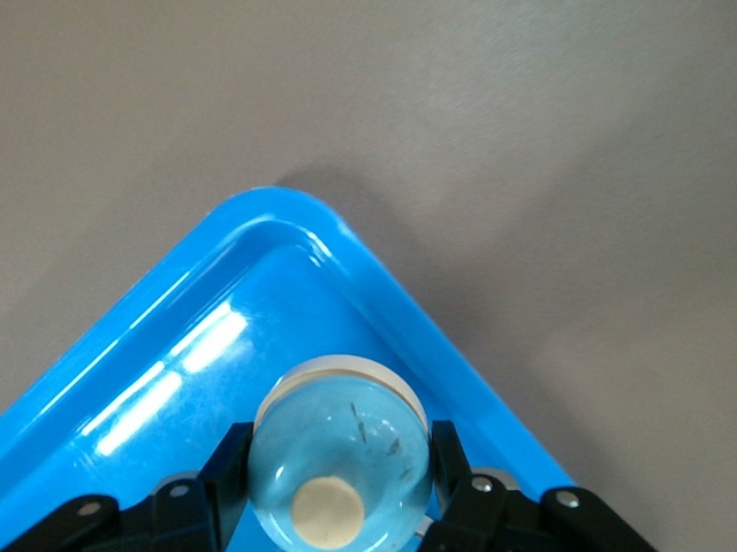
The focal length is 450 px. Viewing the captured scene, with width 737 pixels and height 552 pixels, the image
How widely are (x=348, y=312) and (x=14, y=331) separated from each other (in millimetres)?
169

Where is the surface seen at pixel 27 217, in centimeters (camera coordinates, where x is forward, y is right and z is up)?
(21.3, -16.6, 2.9)

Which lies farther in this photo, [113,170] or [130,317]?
[113,170]

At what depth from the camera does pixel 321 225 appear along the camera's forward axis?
0.172 meters

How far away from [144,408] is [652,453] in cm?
24.6

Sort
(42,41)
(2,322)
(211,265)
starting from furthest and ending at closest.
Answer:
(2,322), (42,41), (211,265)

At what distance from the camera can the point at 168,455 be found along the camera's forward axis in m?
0.219

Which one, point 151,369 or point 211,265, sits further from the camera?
point 151,369

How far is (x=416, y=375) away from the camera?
20.6cm

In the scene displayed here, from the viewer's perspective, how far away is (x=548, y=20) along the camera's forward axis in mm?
187

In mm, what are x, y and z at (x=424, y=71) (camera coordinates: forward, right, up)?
(192, 23, 89)

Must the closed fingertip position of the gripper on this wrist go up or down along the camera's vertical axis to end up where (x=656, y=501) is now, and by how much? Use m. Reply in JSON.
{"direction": "down", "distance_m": 0.049}

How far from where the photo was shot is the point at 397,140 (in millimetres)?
197

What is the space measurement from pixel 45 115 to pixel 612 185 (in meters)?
0.260

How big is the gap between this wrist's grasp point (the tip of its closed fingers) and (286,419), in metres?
0.040

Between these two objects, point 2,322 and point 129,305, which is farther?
point 2,322

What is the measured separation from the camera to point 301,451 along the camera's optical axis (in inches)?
4.91

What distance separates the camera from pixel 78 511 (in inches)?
3.97

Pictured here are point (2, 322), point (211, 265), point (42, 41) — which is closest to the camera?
point (211, 265)

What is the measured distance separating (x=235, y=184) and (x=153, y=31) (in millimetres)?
76

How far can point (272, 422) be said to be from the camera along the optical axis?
134 mm

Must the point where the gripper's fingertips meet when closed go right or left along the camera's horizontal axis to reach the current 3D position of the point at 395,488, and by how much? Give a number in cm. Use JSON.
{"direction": "right", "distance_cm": 1.8}

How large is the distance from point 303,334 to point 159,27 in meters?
0.152

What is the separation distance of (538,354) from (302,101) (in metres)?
0.158

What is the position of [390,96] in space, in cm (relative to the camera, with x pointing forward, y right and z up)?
(19.5, 0.9, 8.0)

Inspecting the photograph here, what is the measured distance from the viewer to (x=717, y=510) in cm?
21.3

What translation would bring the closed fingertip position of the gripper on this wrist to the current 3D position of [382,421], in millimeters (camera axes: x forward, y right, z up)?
(-34, 14, 18)
